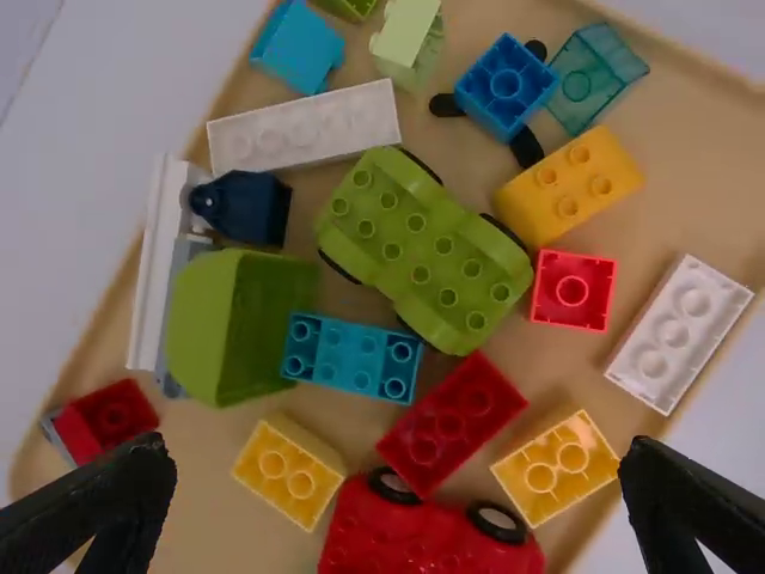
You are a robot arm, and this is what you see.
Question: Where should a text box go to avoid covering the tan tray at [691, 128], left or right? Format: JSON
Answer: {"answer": "left"}

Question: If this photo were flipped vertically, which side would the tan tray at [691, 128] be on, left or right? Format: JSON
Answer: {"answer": "right"}

